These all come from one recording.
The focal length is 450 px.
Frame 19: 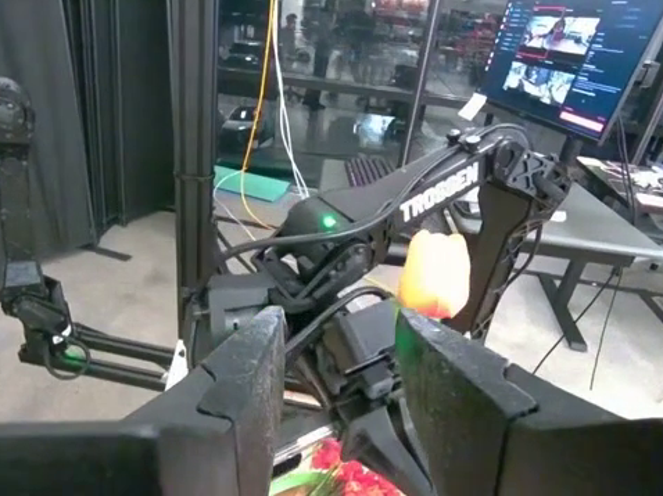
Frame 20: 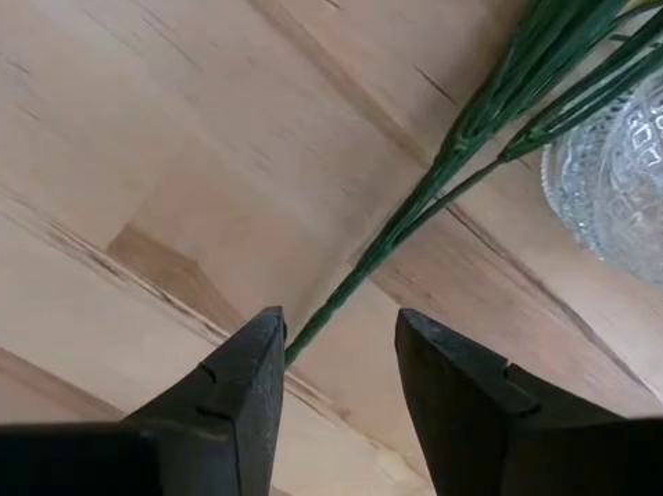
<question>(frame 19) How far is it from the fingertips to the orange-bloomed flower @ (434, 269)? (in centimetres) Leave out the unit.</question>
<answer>13.9</answer>
